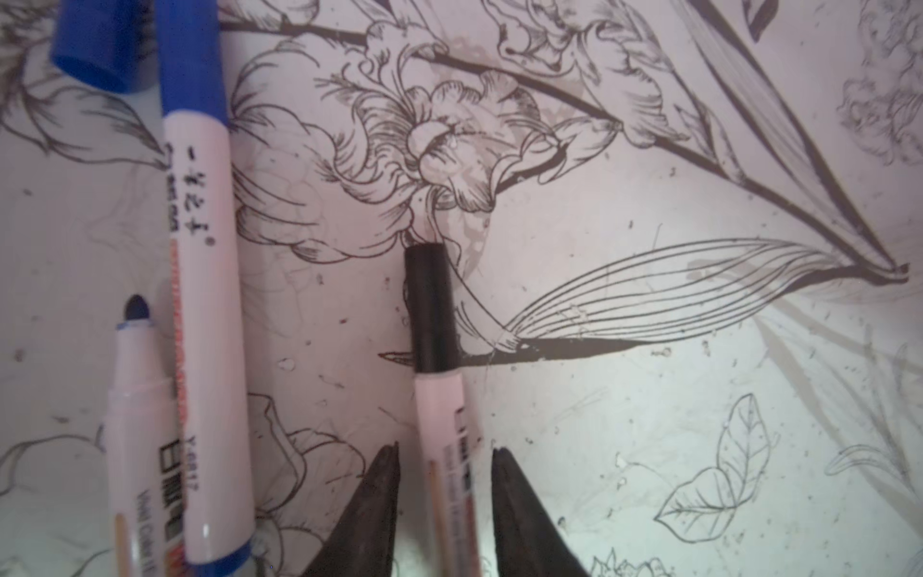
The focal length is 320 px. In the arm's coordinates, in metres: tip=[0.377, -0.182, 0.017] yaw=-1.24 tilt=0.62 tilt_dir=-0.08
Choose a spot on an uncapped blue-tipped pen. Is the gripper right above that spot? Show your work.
Uncapped blue-tipped pen: at (143, 439)
Spot straight below the gripper: (440, 469)
Offset right in the picture ≈ -0.071 m
Offset up in the picture ≈ 0.015 m
Picture right, in the arm's axes = (cos(yaw), sin(yaw)) = (cos(-1.24), sin(-1.24)) = (0.325, -0.946)
Picture up, in the arm's axes = (-sin(yaw), cos(yaw)) = (0.946, 0.325)
Move = offset right × picture right + offset up × picture up = -0.071 × (0.325, -0.946) + 0.015 × (0.946, 0.325) = (-0.009, 0.072) m
Goal = tip + move = (0.377, -0.182) + (-0.009, 0.072) = (0.368, -0.110) m
Length of the move = √((-0.009)² + 0.072²) = 0.073 m
Lined up (within 0.02 m)? 0.073 ≥ 0.02, so no
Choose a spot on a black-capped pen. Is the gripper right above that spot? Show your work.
Black-capped pen: at (439, 404)
Spot straight below the gripper: (440, 469)
Offset right in the picture ≈ -0.001 m
Offset up in the picture ≈ 0.018 m
Picture right, in the arm's axes = (cos(yaw), sin(yaw)) = (cos(-1.24), sin(-1.24)) = (0.325, -0.946)
Picture up, in the arm's axes = (-sin(yaw), cos(yaw)) = (0.946, 0.325)
Move = offset right × picture right + offset up × picture up = -0.001 × (0.325, -0.946) + 0.018 × (0.946, 0.325) = (0.017, 0.007) m
Goal = tip + move = (0.377, -0.182) + (0.017, 0.007) = (0.394, -0.175) m
Length of the move = √(0.017² + 0.007²) = 0.018 m
Lined up (within 0.02 m)? 0.018 < 0.02, so yes
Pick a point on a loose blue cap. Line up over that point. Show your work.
Loose blue cap: at (93, 44)
Spot straight below the gripper: (440, 469)
Offset right in the picture ≈ -0.084 m
Offset up in the picture ≈ 0.100 m
Picture right, in the arm's axes = (cos(yaw), sin(yaw)) = (cos(-1.24), sin(-1.24)) = (0.325, -0.946)
Picture up, in the arm's axes = (-sin(yaw), cos(yaw)) = (0.946, 0.325)
Move = offset right × picture right + offset up × picture up = -0.084 × (0.325, -0.946) + 0.100 × (0.946, 0.325) = (0.067, 0.112) m
Goal = tip + move = (0.377, -0.182) + (0.067, 0.112) = (0.444, -0.070) m
Length of the move = √(0.067² + 0.112²) = 0.131 m
Lined up to begin with (within 0.02 m)? 0.131 ≥ 0.02, so no
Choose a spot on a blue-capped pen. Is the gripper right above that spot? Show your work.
Blue-capped pen: at (205, 299)
Spot straight below the gripper: (440, 469)
Offset right in the picture ≈ -0.060 m
Offset up in the picture ≈ 0.045 m
Picture right, in the arm's axes = (cos(yaw), sin(yaw)) = (cos(-1.24), sin(-1.24)) = (0.325, -0.946)
Picture up, in the arm's axes = (-sin(yaw), cos(yaw)) = (0.946, 0.325)
Move = offset right × picture right + offset up × picture up = -0.060 × (0.325, -0.946) + 0.045 × (0.946, 0.325) = (0.023, 0.071) m
Goal = tip + move = (0.377, -0.182) + (0.023, 0.071) = (0.400, -0.111) m
Length of the move = √(0.023² + 0.071²) = 0.075 m
Lined up (within 0.02 m)? 0.075 ≥ 0.02, so no
